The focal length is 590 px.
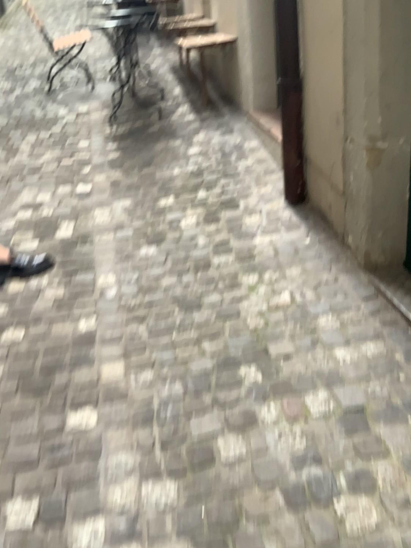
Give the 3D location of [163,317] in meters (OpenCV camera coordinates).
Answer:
(-0.17, 0.17, 2.37)

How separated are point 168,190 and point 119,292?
3.45 feet

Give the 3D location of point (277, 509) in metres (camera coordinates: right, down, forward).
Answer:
(0.19, 0.62, 1.56)

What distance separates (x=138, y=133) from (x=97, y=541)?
3.37 m

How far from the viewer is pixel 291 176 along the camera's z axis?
3.05m

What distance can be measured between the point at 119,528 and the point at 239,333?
877 millimetres

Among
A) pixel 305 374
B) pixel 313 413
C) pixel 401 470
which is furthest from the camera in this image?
pixel 305 374

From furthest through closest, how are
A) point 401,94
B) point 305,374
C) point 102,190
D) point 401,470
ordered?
point 102,190, point 401,94, point 305,374, point 401,470

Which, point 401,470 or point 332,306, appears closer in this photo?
point 401,470

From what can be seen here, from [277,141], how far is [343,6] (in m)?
1.47

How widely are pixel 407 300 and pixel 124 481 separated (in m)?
1.27

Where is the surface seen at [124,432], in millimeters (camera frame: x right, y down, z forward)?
(-257, 501, 1856)

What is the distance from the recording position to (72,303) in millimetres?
2508

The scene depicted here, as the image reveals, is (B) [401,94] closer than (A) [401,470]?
No

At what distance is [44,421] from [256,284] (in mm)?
1038

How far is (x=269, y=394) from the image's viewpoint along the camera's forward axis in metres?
1.94

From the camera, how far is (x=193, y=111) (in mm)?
4682

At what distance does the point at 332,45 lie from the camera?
241 cm

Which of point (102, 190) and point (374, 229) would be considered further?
point (102, 190)

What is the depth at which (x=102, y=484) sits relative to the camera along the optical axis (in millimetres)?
1686

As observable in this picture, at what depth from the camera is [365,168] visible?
2.34m

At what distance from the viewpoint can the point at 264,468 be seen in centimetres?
168

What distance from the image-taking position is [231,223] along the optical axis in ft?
9.76
